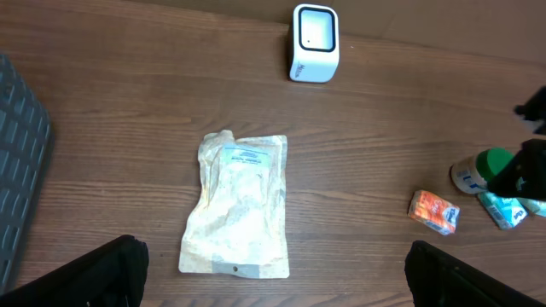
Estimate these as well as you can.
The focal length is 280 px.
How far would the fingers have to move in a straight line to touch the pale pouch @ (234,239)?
32.0 cm
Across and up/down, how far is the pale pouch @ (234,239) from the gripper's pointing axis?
left 5.7 cm, down 21.2 cm
